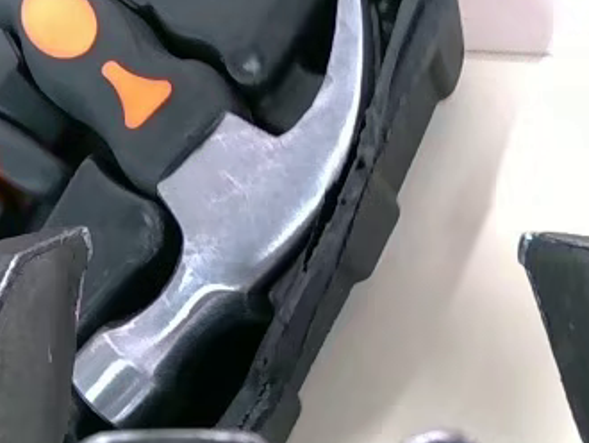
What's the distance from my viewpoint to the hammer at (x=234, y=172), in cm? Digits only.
15.3

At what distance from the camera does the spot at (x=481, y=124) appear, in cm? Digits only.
16.4

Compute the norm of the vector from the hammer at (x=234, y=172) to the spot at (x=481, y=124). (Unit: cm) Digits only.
5.8

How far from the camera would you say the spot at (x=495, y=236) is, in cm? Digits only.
14.9

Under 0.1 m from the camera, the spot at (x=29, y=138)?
no

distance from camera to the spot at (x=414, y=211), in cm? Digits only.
15.9

